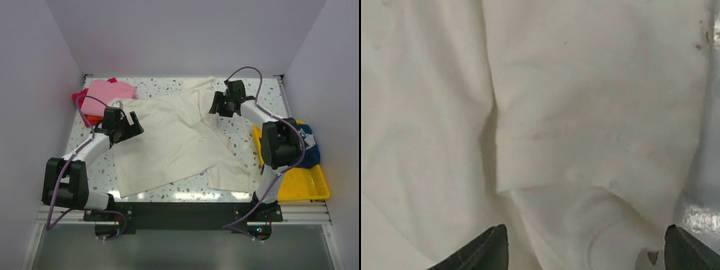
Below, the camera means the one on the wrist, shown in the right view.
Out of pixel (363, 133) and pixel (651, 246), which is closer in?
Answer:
pixel (651, 246)
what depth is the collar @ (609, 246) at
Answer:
about 197 mm
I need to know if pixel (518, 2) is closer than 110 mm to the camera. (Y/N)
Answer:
N
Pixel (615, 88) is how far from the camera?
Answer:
about 200 mm
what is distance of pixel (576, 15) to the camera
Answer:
about 203 mm
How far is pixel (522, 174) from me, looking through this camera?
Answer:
about 218 mm
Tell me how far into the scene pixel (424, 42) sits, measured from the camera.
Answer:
about 242 mm
